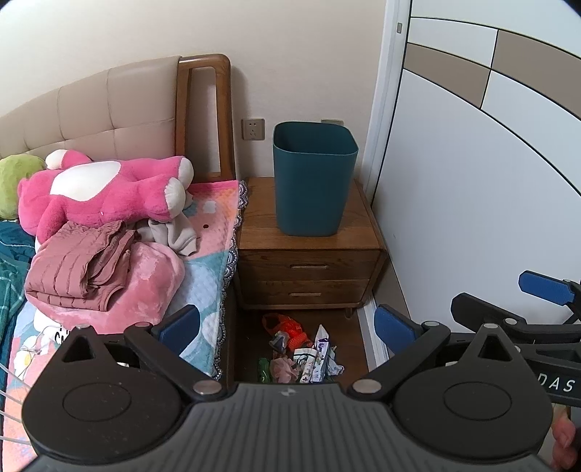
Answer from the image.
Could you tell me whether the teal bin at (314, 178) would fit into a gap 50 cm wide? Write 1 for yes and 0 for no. 1
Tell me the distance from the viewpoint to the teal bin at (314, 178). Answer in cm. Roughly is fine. 68 cm
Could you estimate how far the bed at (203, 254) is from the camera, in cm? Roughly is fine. 76 cm
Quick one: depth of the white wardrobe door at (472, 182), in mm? 484 mm
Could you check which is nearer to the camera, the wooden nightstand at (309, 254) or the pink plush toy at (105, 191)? the pink plush toy
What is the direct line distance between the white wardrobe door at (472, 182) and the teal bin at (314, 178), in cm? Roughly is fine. 39 cm
